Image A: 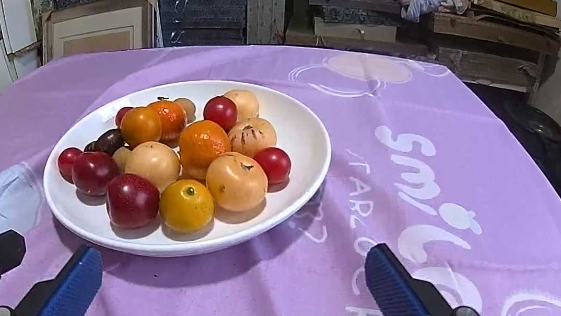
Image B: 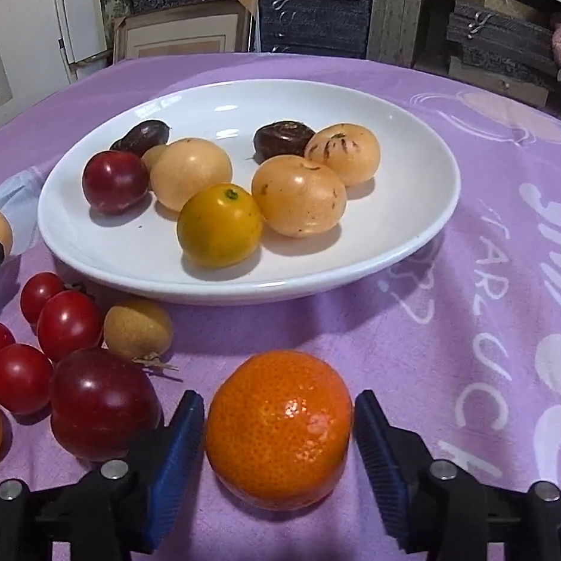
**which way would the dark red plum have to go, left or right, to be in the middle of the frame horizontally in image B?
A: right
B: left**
A: right

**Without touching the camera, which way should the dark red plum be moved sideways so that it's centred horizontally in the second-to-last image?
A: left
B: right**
B: right

